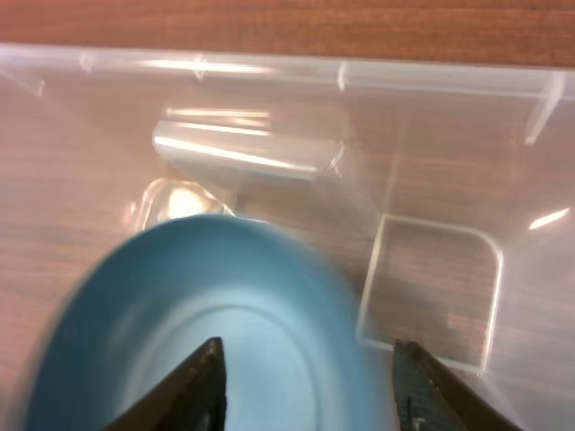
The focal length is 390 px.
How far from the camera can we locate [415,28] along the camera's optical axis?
257mm

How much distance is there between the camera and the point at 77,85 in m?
0.18

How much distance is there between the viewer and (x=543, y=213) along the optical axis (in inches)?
7.50

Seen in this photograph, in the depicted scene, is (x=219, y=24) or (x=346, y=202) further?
(x=219, y=24)

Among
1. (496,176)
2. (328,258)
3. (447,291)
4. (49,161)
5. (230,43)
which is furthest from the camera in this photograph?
(49,161)

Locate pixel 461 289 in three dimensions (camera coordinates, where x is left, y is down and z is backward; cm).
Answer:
(-9.7, 4.1, -20.7)

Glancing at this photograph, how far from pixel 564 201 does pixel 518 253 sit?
43mm

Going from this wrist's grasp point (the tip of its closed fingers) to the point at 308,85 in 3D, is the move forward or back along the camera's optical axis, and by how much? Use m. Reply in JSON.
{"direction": "forward", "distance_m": 0.030}

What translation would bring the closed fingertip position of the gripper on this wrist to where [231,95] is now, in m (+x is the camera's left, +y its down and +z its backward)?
(0.028, -0.080, -0.053)

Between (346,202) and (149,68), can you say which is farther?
(346,202)

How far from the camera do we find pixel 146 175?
29.9 centimetres

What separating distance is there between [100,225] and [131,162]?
0.05 m

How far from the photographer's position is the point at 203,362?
78 millimetres

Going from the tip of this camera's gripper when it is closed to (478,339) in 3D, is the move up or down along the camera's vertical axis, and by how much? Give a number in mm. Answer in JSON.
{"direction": "down", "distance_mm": 32}

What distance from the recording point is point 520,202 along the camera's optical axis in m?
0.19

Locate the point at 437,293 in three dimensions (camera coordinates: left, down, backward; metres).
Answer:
(-0.084, 0.044, -0.211)

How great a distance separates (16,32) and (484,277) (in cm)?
45.8

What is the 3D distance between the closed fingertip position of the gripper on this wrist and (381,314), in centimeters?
13.4

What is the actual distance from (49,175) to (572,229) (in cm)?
37.4

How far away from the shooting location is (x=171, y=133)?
17.8 centimetres

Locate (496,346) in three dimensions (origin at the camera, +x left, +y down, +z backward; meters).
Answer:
(-0.112, 0.071, -0.199)

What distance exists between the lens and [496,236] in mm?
210

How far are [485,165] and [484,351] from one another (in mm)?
102

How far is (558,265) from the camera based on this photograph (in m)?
0.20

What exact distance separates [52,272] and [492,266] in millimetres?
308

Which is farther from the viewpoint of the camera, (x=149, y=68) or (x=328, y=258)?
(x=328, y=258)

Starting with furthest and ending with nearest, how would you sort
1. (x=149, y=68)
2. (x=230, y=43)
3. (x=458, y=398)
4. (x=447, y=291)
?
(x=230, y=43)
(x=447, y=291)
(x=149, y=68)
(x=458, y=398)
